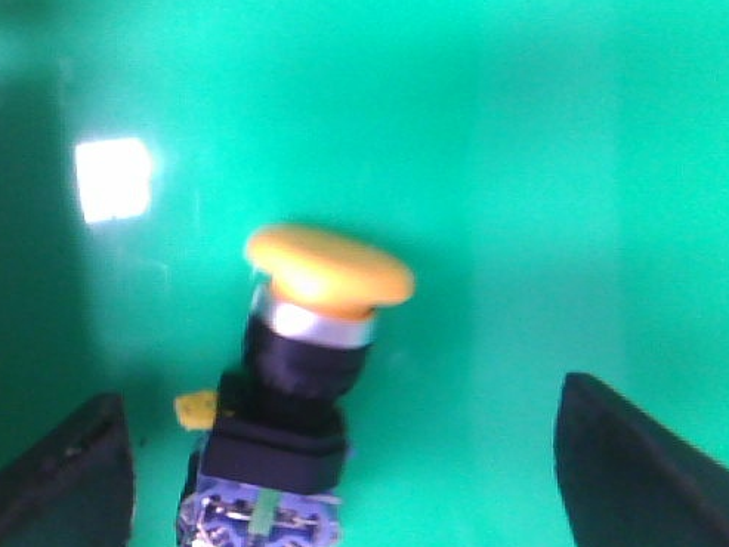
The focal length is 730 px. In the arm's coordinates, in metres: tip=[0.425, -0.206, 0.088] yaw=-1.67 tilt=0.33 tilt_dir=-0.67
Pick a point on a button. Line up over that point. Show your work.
Button: at (299, 393)
Where the gripper would land: (321, 379)
Gap right in the picture ≈ -0.005 m
Gap up in the picture ≈ -0.002 m
Picture right, in the arm's axes = (cos(yaw), sin(yaw)) = (cos(-1.67), sin(-1.67)) = (-0.099, -0.995)
Picture up, in the arm's axes = (-sin(yaw), cos(yaw)) = (0.995, -0.099)
Move = gap right * picture right + gap up * picture up = -0.005 * (-0.099, -0.995) + (-0.002) * (0.995, -0.099) = (-0.001, 0.005) m
Goal = tip + move = (0.425, -0.206) + (-0.001, 0.005) = (0.424, -0.201) m
Distance to move = sqrt((-0.001)^2 + 0.005^2) = 0.005 m
Lined up already (within 0.02 m)? 0.005 < 0.02, so yes
